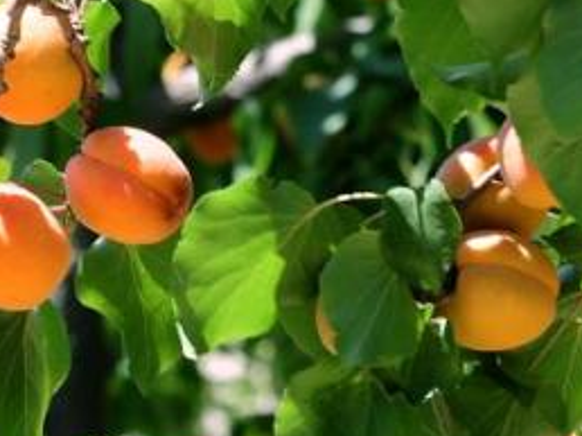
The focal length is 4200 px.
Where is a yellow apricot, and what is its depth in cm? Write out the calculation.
Pixel: (129, 186)
Opposite edges: (73, 157), (186, 218)
Size in the image = √((186 - 73)² + (218 - 157)²) = 128 px
Physical size ≈ 4.7 cm
Distance from the camera = focal length · physical size / size in the image = 4200 · 4.7 / 128 = 154.2 cm
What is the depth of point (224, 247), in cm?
154.2
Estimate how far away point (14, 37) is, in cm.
150.5
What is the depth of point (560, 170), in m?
1.429
